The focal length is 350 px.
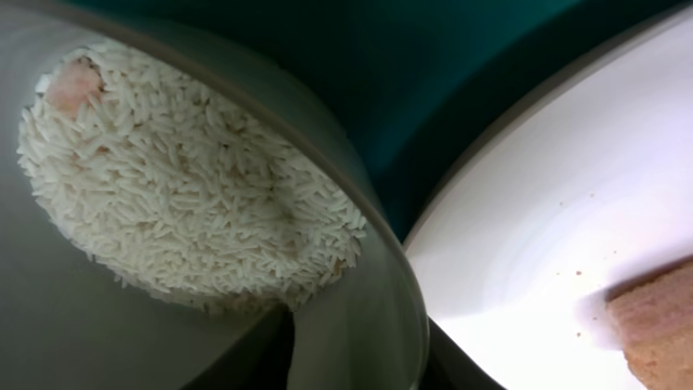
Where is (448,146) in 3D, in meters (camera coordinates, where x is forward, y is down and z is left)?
(0.088, -0.012, -0.025)

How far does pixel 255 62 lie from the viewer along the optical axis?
0.248 feet

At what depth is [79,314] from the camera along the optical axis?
0.342 ft

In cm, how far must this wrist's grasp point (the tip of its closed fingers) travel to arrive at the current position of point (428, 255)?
3.1

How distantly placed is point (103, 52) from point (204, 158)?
0.030m

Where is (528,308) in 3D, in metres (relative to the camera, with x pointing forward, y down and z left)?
(0.117, 0.038, -0.061)

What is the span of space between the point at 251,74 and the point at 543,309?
0.378 ft

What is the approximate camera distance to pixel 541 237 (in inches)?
3.92

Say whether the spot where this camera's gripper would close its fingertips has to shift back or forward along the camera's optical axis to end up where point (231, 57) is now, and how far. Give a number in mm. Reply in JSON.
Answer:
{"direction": "back", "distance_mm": 23}

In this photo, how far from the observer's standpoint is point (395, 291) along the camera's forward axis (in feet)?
0.285

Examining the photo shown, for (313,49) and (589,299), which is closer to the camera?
(313,49)

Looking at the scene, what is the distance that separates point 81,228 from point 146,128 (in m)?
0.041

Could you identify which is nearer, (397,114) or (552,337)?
(397,114)

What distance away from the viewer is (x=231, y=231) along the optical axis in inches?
3.79

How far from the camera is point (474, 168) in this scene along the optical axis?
0.086m

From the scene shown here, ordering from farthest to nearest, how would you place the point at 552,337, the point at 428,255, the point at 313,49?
the point at 552,337 → the point at 428,255 → the point at 313,49

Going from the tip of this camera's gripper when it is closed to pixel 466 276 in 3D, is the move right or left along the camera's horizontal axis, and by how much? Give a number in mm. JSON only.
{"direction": "right", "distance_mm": 38}

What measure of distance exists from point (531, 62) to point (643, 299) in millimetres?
81

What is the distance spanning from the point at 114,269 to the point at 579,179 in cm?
13.4

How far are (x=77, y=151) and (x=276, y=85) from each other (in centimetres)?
5.6

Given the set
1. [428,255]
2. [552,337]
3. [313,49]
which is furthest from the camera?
[552,337]

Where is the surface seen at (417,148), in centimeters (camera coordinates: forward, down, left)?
(8.9, -1.2, -1.8)

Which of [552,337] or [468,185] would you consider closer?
[468,185]

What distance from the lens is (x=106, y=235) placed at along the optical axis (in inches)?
3.93

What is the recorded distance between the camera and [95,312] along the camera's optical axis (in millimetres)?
107

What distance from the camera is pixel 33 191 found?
9.5cm

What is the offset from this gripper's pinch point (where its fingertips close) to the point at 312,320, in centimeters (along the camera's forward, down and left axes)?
(1.5, 0.5, 1.0)
